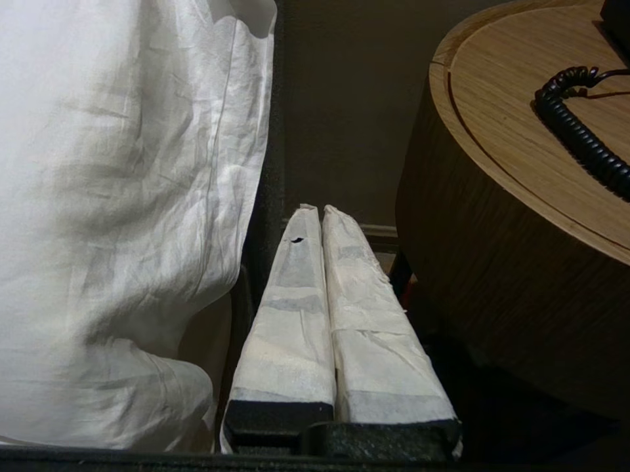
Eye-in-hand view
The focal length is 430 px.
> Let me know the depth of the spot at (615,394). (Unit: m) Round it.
0.33 meters.
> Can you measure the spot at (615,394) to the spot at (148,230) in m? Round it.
0.34 meters.
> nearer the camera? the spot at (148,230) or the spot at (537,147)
The spot at (148,230).
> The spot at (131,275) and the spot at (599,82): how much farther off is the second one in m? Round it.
0.17 meters.
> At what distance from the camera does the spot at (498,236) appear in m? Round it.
0.31 meters.
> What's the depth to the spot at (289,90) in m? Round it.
0.69 meters.
